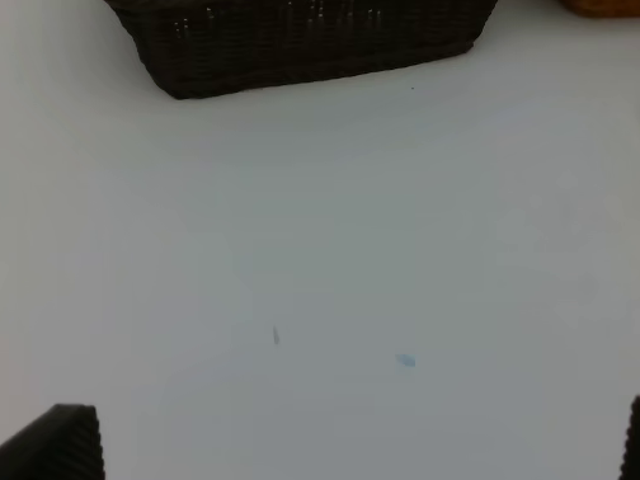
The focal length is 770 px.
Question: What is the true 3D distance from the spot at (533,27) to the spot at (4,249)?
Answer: 41.8 centimeters

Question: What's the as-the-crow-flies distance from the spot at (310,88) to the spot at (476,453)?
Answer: 28.2 centimeters

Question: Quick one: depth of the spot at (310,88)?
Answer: 55.0 centimeters

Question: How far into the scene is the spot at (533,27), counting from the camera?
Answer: 60.4 centimeters

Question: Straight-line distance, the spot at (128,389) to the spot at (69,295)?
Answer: 7.0 centimeters

